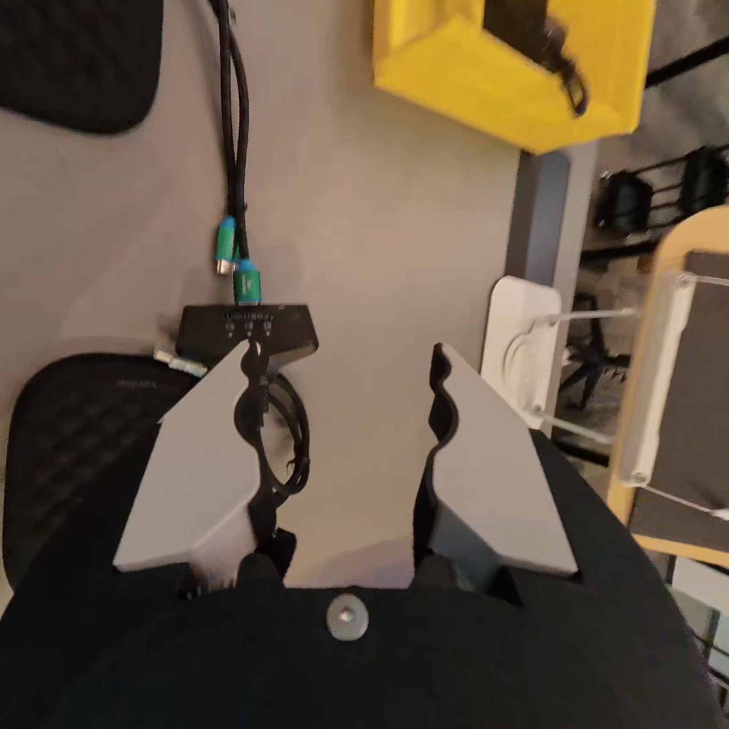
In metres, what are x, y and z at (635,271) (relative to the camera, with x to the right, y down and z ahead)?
(1.729, -0.584, 2.375)

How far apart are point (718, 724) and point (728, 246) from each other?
1.476 ft

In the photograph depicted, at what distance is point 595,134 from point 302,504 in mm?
517

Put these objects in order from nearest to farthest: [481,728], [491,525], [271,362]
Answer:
[481,728] → [491,525] → [271,362]

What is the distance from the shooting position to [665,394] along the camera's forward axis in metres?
0.353

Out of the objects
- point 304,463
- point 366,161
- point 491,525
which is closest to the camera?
point 491,525

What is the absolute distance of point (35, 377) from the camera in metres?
0.209

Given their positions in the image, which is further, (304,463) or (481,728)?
(304,463)

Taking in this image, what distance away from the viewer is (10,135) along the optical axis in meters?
0.201

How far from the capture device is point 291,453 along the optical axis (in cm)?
33.0

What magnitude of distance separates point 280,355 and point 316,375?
88 mm

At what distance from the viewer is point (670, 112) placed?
2.349 metres

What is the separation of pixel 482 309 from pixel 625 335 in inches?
99.37

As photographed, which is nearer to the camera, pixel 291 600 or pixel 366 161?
pixel 291 600

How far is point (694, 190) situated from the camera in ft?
5.446

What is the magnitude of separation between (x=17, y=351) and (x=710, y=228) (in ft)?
1.895

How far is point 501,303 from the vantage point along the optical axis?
475 mm

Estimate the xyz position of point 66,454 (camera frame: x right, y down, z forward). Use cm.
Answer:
(-19.7, 6.0, 21.4)

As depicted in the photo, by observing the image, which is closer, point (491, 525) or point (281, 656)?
point (281, 656)

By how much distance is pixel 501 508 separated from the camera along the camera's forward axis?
0.070 metres

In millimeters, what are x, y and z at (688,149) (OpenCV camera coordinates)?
(2192, -1454, 2575)

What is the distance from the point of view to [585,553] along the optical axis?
63 millimetres

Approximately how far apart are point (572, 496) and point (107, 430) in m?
0.268
